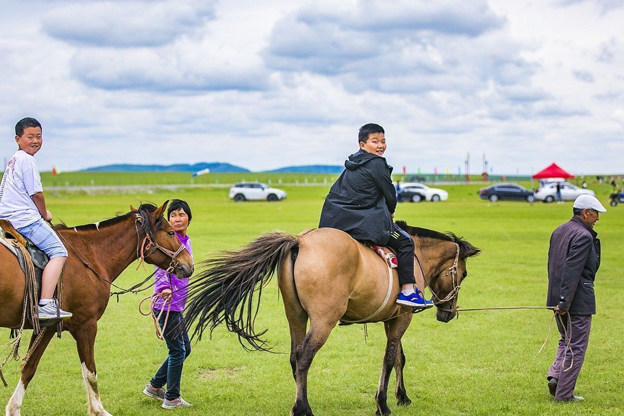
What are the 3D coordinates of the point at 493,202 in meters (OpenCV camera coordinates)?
(14.38, -0.42, 56.48)

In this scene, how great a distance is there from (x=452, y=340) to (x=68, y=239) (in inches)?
242

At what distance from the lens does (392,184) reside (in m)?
7.51

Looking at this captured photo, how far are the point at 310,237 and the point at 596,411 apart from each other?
3.48m

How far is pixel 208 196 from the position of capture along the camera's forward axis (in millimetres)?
68761

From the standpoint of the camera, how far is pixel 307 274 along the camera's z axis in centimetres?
669

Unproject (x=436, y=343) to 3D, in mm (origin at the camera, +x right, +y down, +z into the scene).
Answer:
(1900, 2057, 10832)

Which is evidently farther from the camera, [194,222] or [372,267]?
[194,222]

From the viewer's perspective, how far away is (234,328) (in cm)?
681

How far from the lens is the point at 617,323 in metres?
11.9

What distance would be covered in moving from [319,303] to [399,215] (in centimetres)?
3228

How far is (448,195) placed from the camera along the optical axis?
213 ft

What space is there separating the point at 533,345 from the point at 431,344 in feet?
4.91

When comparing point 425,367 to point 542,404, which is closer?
point 542,404

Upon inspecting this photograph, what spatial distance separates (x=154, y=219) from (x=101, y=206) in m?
43.5

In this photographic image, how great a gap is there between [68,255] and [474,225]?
2800 cm

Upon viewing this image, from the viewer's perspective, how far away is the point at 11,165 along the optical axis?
6.82 m

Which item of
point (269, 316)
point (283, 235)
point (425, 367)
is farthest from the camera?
point (269, 316)

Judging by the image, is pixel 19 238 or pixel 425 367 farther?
pixel 425 367

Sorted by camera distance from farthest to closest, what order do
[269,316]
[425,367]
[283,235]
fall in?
[269,316]
[425,367]
[283,235]

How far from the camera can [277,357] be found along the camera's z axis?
10.1m

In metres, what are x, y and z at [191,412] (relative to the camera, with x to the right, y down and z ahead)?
(-1.27, 2.15, 7.48)

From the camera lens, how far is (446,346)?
34.8 feet
